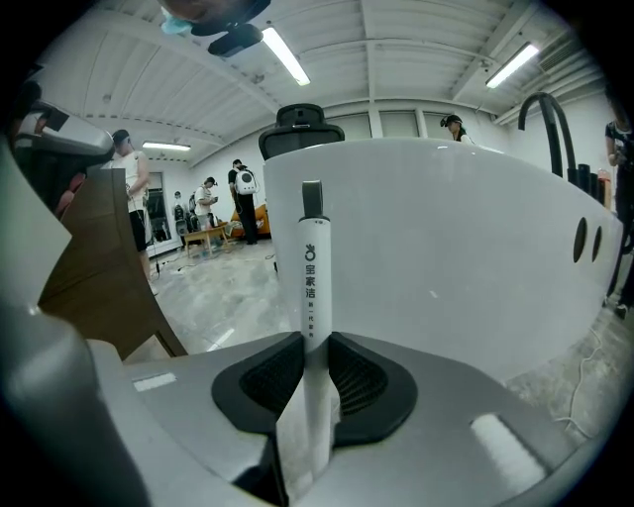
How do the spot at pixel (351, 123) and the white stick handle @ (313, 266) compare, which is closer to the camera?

white stick handle @ (313, 266)

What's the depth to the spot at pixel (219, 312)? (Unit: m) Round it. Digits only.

0.75

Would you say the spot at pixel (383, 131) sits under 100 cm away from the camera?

no

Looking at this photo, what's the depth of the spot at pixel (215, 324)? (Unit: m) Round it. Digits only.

0.65

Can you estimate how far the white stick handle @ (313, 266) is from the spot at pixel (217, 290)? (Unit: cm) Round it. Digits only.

122

